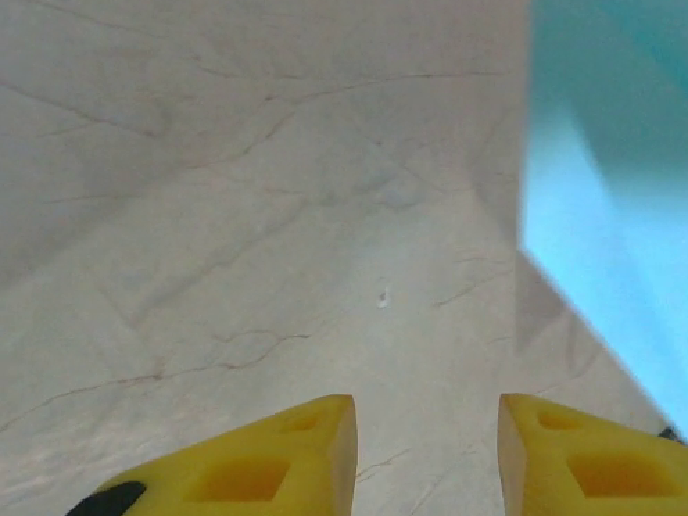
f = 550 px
### What's the remaining forward stroke to the light turquoise paper plane? A rough figure will do.
9 cm

### For alignment with the light turquoise paper plane, how much vertical motion in the tool frame does the gripper need? A rough figure will do.
3 cm up

### Operator check: the light turquoise paper plane left or right of TCP?
Right

